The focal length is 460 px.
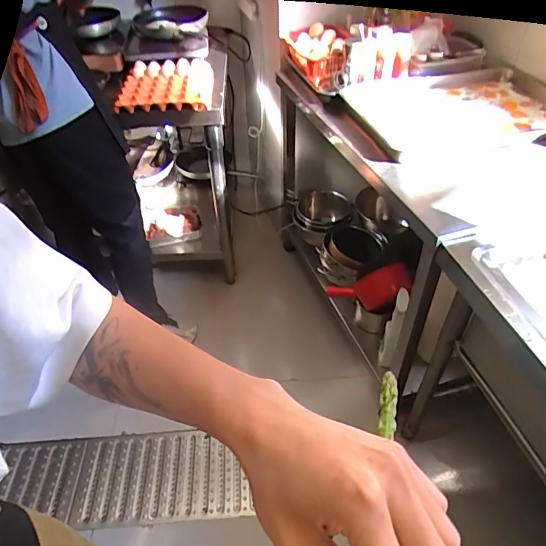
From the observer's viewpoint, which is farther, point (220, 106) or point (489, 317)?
point (220, 106)

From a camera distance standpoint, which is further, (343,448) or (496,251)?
(496,251)

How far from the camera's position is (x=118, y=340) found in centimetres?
35.2

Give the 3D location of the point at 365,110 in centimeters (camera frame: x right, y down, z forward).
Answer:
(27.0, -47.5, 133.3)

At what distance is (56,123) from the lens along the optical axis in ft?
3.60

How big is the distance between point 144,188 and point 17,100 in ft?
2.58

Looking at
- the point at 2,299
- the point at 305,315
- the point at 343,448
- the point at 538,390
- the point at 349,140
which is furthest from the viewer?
the point at 305,315

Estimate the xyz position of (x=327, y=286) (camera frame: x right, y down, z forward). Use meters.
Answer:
(0.185, 0.046, 1.542)

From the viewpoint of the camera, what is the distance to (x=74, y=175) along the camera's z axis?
3.950ft

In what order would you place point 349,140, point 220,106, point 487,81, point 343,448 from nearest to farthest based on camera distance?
point 343,448, point 349,140, point 220,106, point 487,81

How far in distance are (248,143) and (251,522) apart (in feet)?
4.26

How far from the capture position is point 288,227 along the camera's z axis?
173.9cm

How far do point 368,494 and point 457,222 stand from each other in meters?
0.82

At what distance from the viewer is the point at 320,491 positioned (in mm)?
224

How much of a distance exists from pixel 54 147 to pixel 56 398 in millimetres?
762

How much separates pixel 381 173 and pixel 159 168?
110.1 cm

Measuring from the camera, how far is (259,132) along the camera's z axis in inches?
65.09

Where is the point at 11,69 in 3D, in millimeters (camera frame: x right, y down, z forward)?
(-604, -470, 1055)

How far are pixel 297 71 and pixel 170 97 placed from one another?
360 millimetres

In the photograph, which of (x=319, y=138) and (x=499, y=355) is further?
(x=319, y=138)

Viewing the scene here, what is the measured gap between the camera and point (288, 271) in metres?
1.79

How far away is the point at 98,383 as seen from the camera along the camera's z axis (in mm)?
359

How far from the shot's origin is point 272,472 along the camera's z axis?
247 mm
